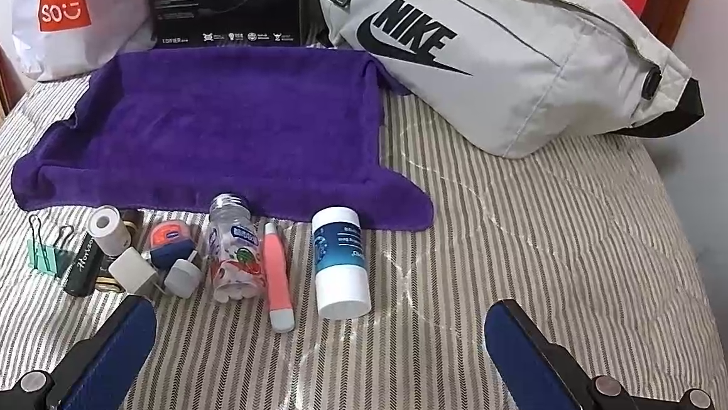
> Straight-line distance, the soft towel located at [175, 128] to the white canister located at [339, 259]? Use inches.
9.3 in
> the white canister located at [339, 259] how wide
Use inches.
1.3 in
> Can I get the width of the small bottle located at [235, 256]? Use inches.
1.5 in
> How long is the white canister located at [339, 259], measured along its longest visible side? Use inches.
3.1 in
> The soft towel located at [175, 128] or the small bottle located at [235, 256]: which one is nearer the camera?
The small bottle
